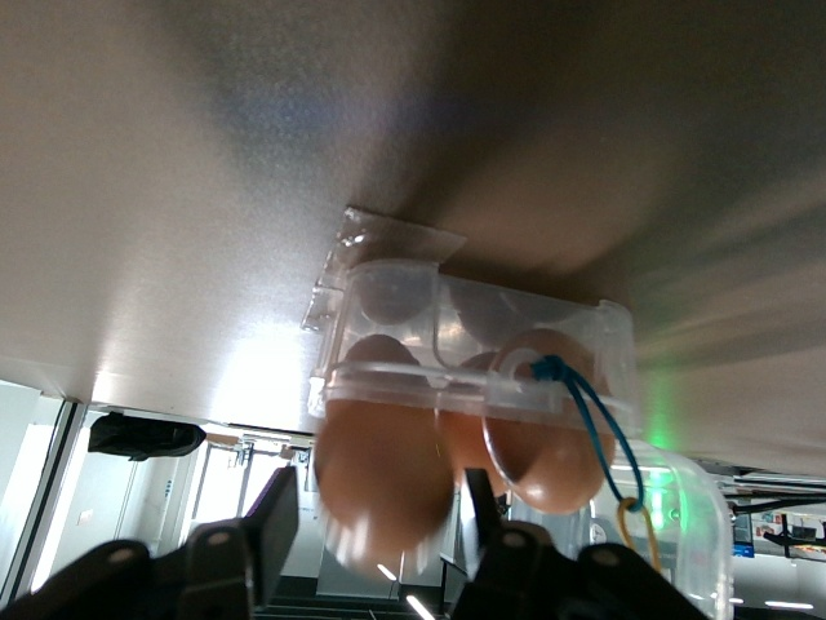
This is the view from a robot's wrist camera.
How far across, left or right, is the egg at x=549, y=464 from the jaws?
Right 0.048 meters.
